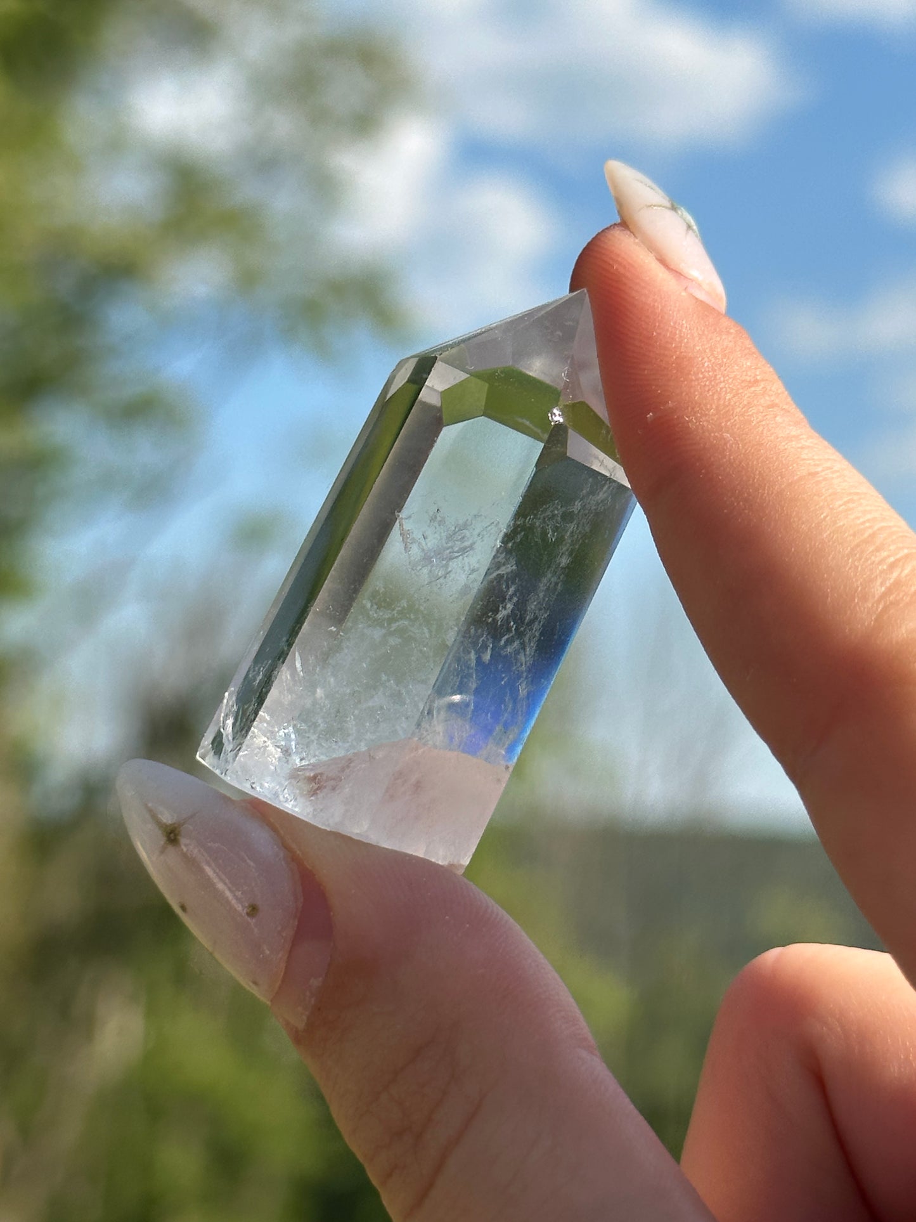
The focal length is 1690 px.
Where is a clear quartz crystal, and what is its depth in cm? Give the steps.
Position in the image: (433, 593)
Opposite edges: (321, 822), (580, 295)
Apparent span = sqrt((580 - 321)**2 + (822 - 295)**2) = 587 px
True span ~ 4.9 cm
Depth = focal length * true span / apparent span = 1690 * 4.9 / 587 = 14.1 cm
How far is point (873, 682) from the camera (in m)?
0.126
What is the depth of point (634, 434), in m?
0.140
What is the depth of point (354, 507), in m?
0.143
